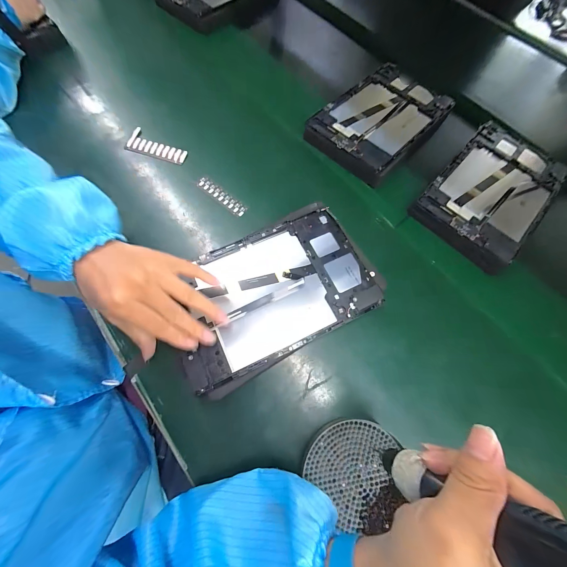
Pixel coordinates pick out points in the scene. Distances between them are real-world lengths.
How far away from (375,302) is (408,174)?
234mm

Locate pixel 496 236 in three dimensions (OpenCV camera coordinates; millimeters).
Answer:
(292, -65, 337)

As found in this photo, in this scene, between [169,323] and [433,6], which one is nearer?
[169,323]

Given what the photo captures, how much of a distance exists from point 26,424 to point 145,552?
14.3 cm

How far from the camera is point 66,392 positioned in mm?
241

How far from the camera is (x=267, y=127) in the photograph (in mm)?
703

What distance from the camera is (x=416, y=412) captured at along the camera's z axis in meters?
0.266

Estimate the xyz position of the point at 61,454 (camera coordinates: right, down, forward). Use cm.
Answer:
(-18.5, 14.2, 20.4)

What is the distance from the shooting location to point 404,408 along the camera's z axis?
268mm

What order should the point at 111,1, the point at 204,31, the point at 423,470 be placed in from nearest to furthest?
1. the point at 423,470
2. the point at 204,31
3. the point at 111,1

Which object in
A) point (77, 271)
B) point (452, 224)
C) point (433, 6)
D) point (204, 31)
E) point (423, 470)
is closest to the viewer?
point (423, 470)

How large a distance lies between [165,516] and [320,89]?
2.610 feet

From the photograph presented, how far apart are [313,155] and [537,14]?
0.757 metres

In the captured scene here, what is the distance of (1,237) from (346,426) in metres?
0.367

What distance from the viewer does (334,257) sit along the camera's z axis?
31.2 cm

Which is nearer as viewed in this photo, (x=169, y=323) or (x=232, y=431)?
(x=169, y=323)

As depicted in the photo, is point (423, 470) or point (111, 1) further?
point (111, 1)

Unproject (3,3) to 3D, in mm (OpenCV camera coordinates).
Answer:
(-429, -428, 376)

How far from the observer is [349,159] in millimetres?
383

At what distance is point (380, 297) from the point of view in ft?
0.963

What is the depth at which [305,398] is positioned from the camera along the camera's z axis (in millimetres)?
281

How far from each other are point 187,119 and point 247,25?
0.305 meters

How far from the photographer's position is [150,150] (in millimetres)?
388
